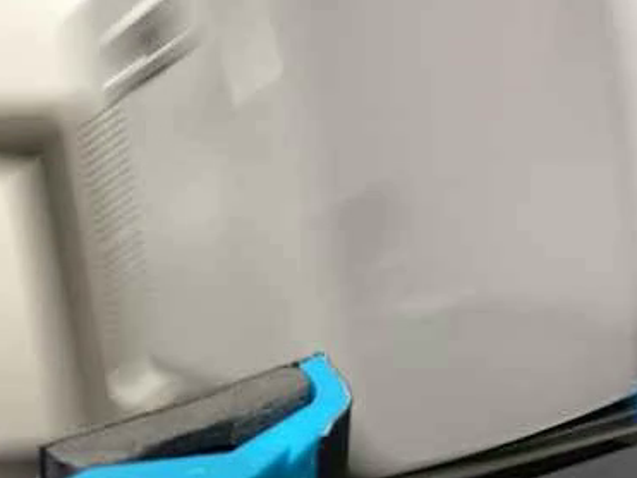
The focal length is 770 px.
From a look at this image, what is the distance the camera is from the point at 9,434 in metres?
0.974

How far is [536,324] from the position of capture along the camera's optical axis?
1.395 ft

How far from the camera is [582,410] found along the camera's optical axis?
0.442 m

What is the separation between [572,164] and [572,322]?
0.283ft

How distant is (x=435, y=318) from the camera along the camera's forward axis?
1.271 ft

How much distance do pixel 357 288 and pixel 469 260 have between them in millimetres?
67

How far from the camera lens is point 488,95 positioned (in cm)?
41.2

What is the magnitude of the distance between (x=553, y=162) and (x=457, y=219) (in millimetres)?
76

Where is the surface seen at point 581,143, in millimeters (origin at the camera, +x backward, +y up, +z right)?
(-453, 52, 143)

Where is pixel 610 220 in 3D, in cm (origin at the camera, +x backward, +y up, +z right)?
(-46.6, 0.9, 16.4)

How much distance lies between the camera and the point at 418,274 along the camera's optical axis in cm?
38.3

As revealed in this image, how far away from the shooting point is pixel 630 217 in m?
0.476

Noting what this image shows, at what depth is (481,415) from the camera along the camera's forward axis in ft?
1.311

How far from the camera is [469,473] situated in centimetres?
40.1

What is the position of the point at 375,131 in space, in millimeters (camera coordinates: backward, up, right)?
(-373, 50, 26)
